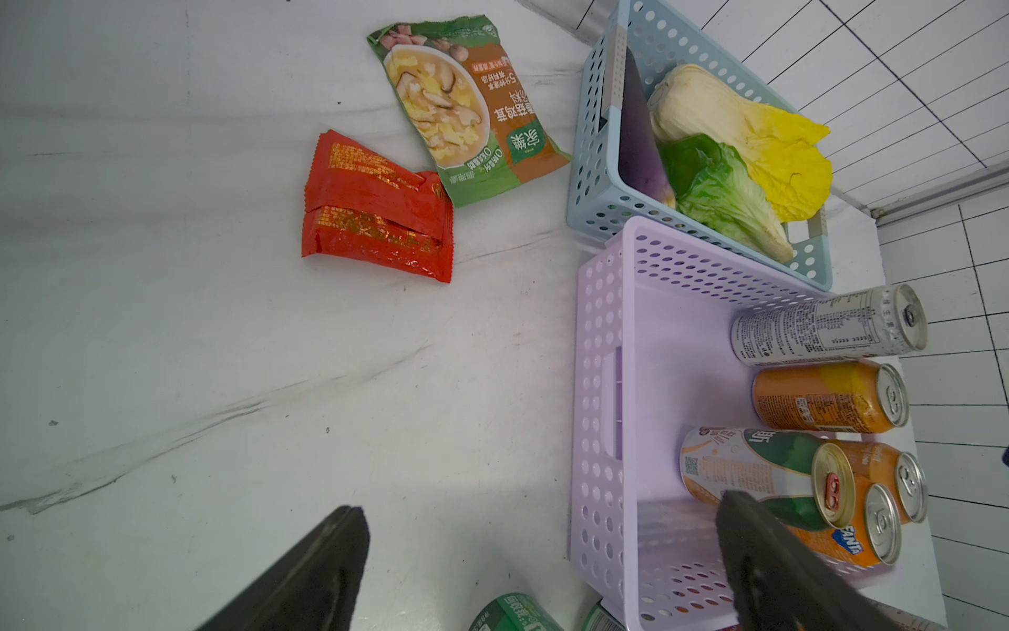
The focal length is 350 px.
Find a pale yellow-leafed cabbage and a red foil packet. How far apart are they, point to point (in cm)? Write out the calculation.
Pale yellow-leafed cabbage: pixel (772, 136), depth ≈ 35.8 cm
Red foil packet: pixel (376, 209), depth ≈ 23.4 cm
Offset across the image ≈ 36.7 cm
Depth offset = 35.8 - 23.4 = 12.4 cm
Total distance = √(offset across the image² + depth offset²) = √(36.7² + 12.4²) = 38.7 cm
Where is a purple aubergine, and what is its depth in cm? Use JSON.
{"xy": [639, 165], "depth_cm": 31.5}
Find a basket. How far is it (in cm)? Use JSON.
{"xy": [667, 42], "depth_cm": 35.4}
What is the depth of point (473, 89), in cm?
30.1
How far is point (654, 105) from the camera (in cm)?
36.7
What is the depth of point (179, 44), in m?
0.222
